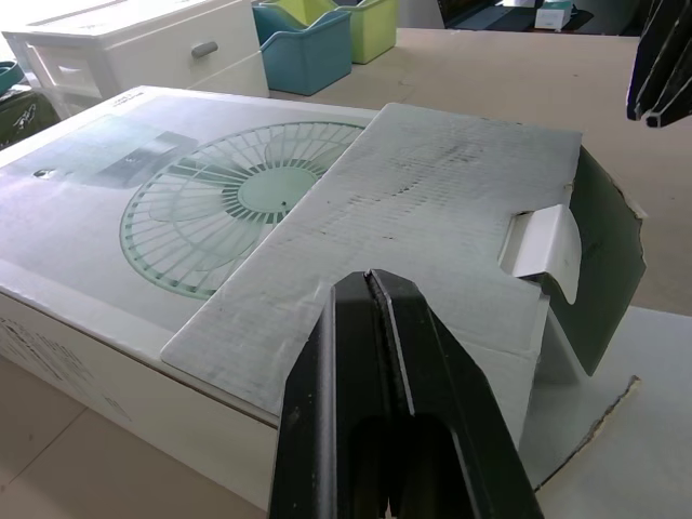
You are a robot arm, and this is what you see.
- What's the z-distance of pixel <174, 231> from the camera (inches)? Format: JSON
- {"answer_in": 5.4}
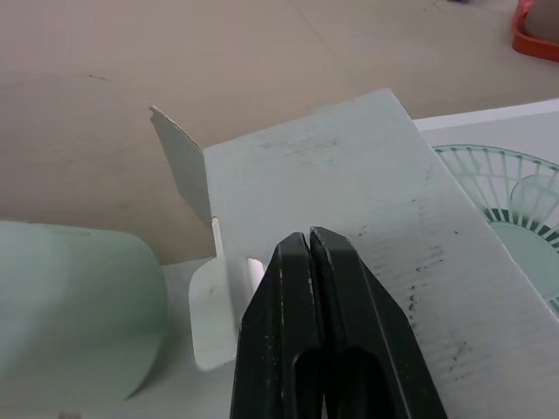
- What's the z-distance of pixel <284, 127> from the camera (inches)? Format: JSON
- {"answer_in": 5.5}
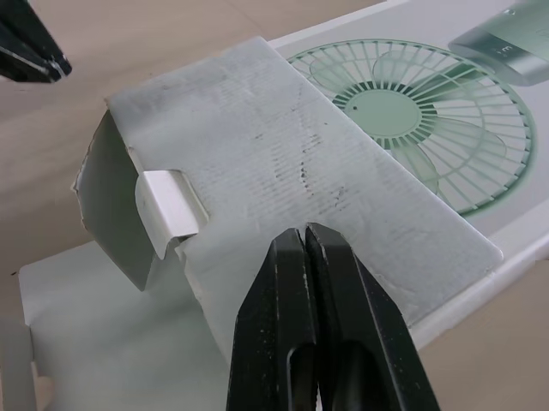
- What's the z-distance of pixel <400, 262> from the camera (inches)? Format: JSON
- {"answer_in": 3.8}
